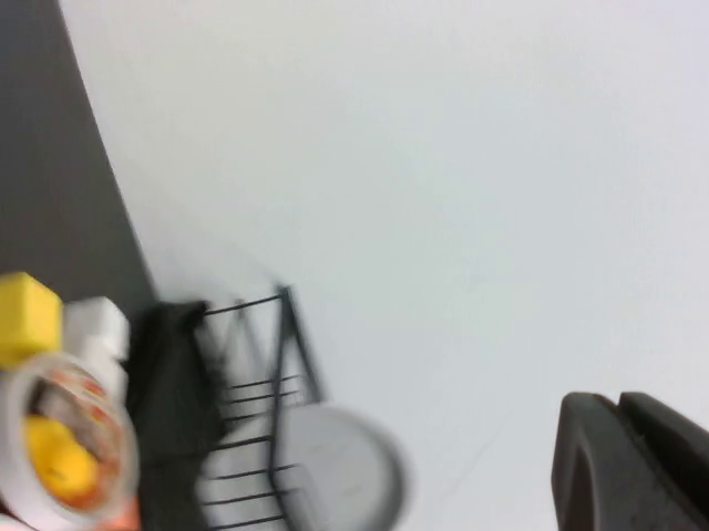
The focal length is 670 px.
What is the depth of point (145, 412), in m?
0.535
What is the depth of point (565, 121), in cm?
64.2
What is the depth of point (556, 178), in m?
0.664
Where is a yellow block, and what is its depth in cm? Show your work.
Pixel: (30, 309)
Edge pixels: (31, 277), (31, 355)
Size in pixels = 355 - 277 = 78 px
Physical size ≈ 4.4 cm
Distance = focal length × physical size / size in pixels = 670 × 4.4 / 78 = 37.8 cm
